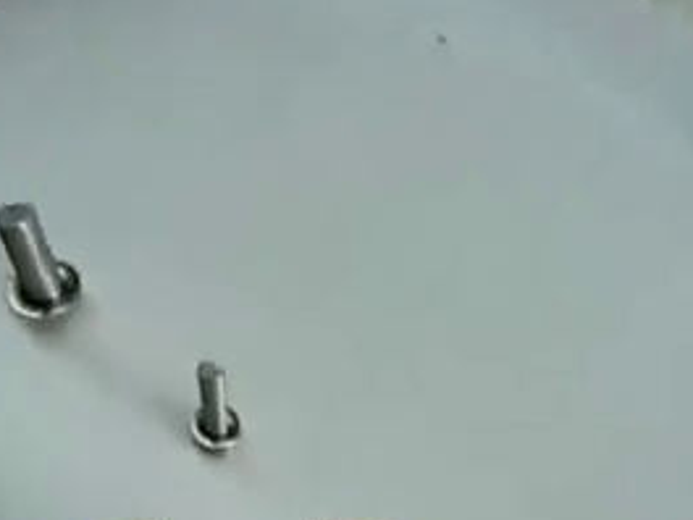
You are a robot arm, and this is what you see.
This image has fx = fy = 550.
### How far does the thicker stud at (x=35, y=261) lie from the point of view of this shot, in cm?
21.4 centimeters

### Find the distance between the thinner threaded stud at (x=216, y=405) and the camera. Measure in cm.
19.5 centimeters

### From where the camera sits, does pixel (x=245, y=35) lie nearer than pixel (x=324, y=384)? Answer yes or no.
no

